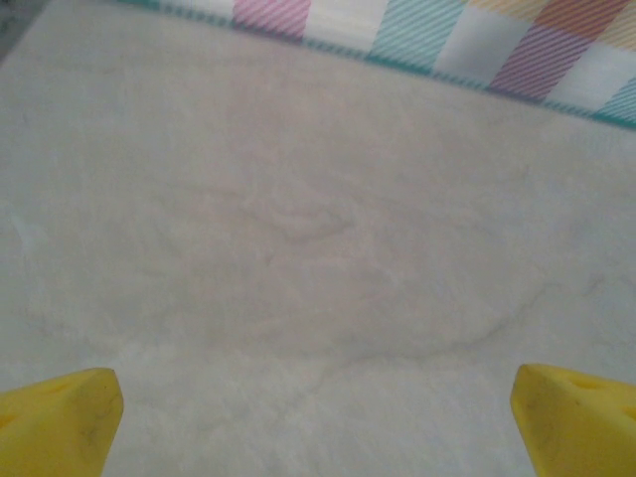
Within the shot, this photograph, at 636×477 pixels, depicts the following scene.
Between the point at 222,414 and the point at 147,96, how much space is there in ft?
0.951

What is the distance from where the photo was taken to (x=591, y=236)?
40.8 cm

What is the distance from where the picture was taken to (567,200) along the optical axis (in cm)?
42.9

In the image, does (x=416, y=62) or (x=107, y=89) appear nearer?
(x=107, y=89)

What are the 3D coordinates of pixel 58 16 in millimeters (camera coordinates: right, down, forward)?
(-259, -227, 393)

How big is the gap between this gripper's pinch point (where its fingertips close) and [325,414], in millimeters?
183

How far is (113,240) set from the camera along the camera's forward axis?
284 millimetres

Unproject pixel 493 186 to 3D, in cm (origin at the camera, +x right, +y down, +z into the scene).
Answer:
(19.2, -5.7, 41.2)

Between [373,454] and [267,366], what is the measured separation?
89mm

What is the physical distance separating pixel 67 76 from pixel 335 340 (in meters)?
0.337

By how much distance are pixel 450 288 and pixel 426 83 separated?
280 mm

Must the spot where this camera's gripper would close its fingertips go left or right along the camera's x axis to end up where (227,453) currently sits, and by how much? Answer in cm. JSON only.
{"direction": "left", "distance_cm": 5.2}

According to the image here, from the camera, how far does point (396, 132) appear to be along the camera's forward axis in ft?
1.377

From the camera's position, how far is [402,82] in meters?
0.470

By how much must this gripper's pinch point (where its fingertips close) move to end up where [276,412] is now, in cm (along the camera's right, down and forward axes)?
(-2.4, 7.6, 15.8)

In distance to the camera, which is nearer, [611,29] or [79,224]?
[79,224]

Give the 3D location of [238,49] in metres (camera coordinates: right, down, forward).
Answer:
(-0.083, -0.212, 0.432)

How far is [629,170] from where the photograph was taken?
1.605ft

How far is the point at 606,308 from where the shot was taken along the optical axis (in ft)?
1.184

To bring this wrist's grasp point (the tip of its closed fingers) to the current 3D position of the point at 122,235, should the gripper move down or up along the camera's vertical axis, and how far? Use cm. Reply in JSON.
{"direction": "up", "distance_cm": 3.9}

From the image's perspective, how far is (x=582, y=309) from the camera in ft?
1.161

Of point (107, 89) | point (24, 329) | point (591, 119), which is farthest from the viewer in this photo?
point (591, 119)

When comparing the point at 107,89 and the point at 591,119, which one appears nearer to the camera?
the point at 107,89

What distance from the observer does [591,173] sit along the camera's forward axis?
0.466m

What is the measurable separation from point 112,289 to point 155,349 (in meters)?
0.052

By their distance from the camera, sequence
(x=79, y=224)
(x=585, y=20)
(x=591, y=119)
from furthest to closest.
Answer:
(x=591, y=119)
(x=585, y=20)
(x=79, y=224)

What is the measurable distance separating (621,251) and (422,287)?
248mm
